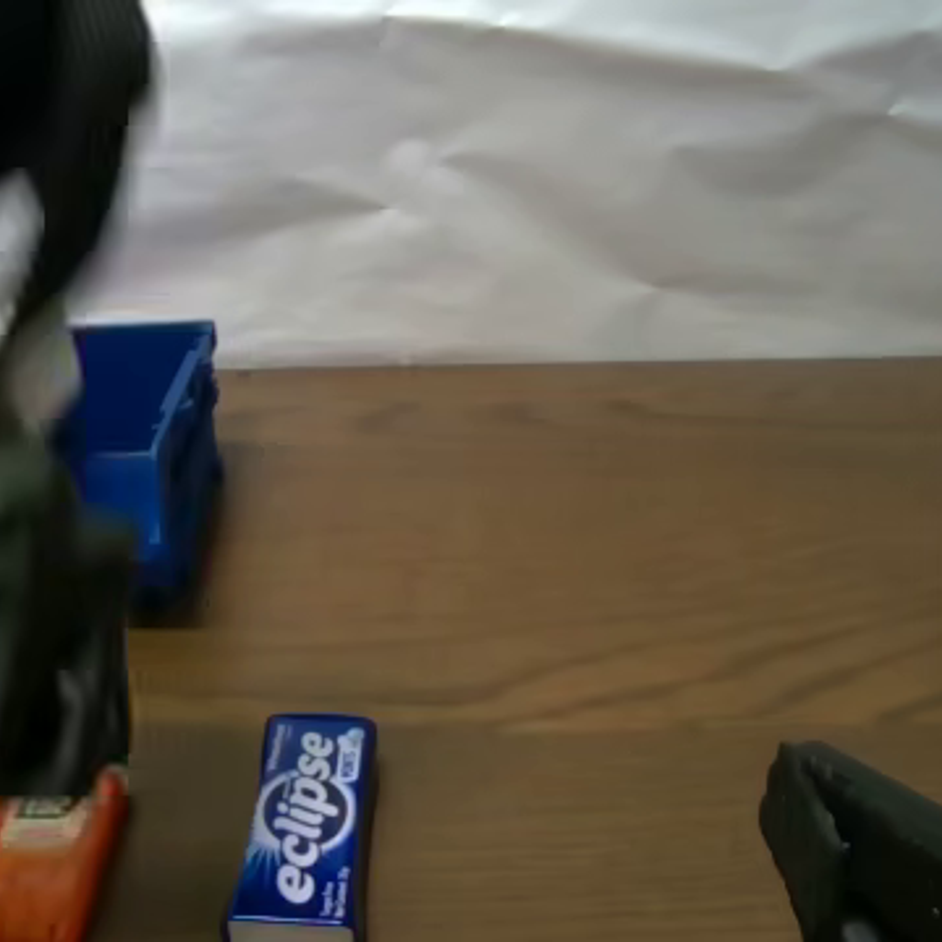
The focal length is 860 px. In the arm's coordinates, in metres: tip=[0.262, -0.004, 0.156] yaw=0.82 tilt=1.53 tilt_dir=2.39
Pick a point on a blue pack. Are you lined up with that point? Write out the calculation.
Blue pack: at (304, 825)
Where the gripper would land, going straight down: below the image
Error right in the image ≈ -0.028 m
Error up in the image ≈ 0.101 m
Image right, in the arm's axes = (cos(yaw), sin(yaw)) = (cos(0.82), sin(0.82)) = (0.682, 0.731)
Image up, in the arm's axes = (-sin(yaw), cos(yaw)) = (-0.731, 0.682)
Move = error right · image right + error up · image up = -0.028 · (0.682, 0.731) + 0.101 · (-0.731, 0.682) = (-0.093, 0.048) m
New position = tip + move = (0.262, -0.004) + (-0.093, 0.048) = (0.169, 0.044) m
Length of the move = √((-0.093)² + 0.048²) = 0.105 m
Lined up (within 0.02 m)? 0.105 ≥ 0.02, so no
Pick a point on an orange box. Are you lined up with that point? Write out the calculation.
Orange box: at (43, 851)
Where the gripper would land, going straight down: below the image
Error right in the image ≈ -0.108 m
Error up in the image ≈ 0.092 m
Image right, in the arm's axes = (cos(yaw), sin(yaw)) = (cos(0.82), sin(0.82)) = (0.682, 0.731)
Image up, in the arm's axes = (-sin(yaw), cos(yaw)) = (-0.731, 0.682)
Move = error right · image right + error up · image up = -0.108 · (0.682, 0.731) + 0.092 · (-0.731, 0.682) = (-0.141, -0.016) m
New position = tip + move = (0.262, -0.004) + (-0.141, -0.016) = (0.121, -0.020) m
Length of the move = √((-0.141)² + (-0.016)²) = 0.142 m
Lined up (within 0.02 m)? 0.142 ≥ 0.02, so no
